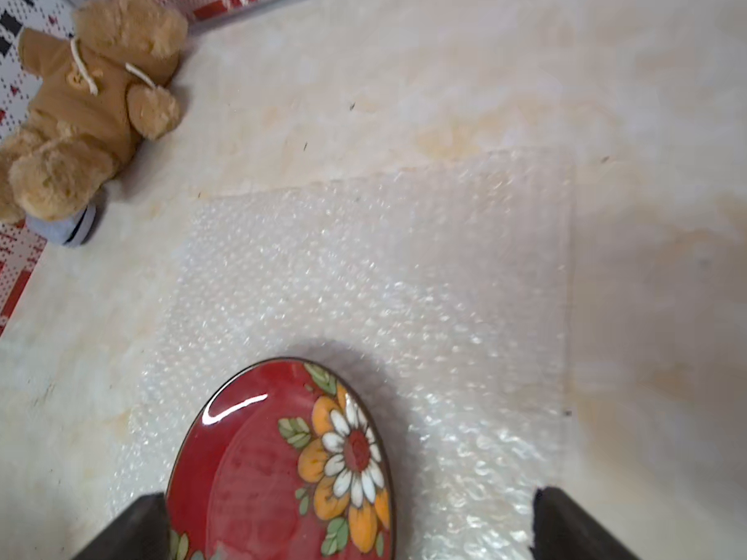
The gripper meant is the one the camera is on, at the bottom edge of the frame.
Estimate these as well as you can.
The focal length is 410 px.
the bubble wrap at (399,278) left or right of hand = Right.
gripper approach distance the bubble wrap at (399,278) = 166 mm.
